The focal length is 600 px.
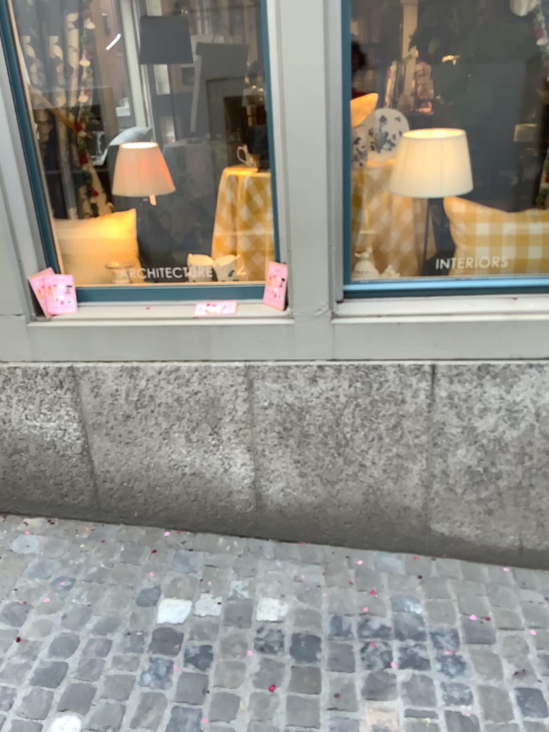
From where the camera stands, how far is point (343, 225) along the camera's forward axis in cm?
190

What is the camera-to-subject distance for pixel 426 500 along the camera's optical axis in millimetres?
2162

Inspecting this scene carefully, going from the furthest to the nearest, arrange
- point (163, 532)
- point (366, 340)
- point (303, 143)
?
point (163, 532) → point (366, 340) → point (303, 143)

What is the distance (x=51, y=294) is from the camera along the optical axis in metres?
2.07

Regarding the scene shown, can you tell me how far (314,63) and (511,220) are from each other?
0.86 meters

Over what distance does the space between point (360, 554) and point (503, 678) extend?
613mm

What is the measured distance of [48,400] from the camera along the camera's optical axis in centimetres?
219

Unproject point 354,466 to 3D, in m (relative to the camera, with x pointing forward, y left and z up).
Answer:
(2.14, -0.29, -0.39)

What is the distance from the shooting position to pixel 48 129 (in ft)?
7.17

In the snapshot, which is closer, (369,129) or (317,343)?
(317,343)

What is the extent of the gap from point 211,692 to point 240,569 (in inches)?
19.1

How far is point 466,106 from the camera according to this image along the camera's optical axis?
2926 mm

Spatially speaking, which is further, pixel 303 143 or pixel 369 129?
pixel 369 129

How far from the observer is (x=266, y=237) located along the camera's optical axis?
86.7 inches

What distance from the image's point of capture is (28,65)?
2025mm

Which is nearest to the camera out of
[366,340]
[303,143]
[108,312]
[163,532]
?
[303,143]

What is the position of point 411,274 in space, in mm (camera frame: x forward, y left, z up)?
(2203, -510, 308)

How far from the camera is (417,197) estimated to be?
202 centimetres

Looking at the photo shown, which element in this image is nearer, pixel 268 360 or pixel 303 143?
pixel 303 143

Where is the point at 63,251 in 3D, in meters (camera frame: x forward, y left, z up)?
(2.23, 0.78, 0.40)

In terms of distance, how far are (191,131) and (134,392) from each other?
1.86 metres

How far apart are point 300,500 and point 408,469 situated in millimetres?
417

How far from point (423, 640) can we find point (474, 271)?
4.02 ft
